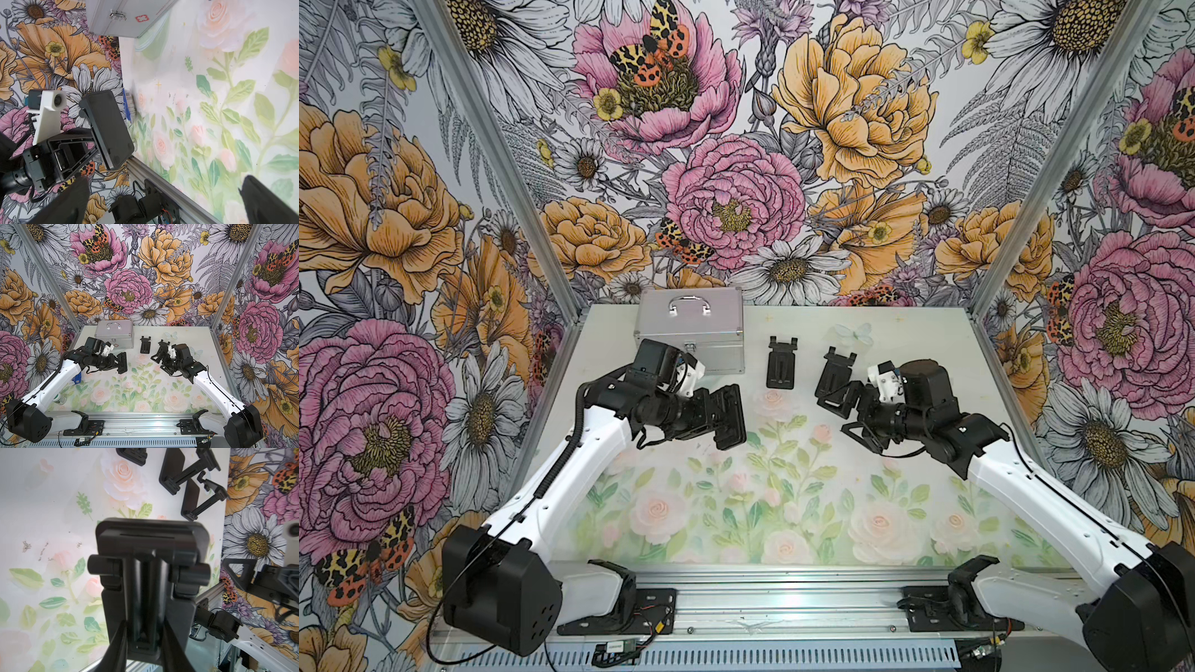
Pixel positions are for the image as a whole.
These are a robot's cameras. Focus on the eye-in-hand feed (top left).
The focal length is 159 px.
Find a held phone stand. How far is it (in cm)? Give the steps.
Location: (109, 129)
Opposite edges: (91, 92), (122, 164)
Apparent size = √((122 - 91)² + (164 - 92)²) = 78 px
Actual size ≈ 11.0 cm
Depth = focal length × actual size / apparent size = 159 × 11.0 / 78 = 22.4 cm
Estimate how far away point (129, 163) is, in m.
0.73
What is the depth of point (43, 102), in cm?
25.2
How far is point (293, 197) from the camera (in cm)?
21.3
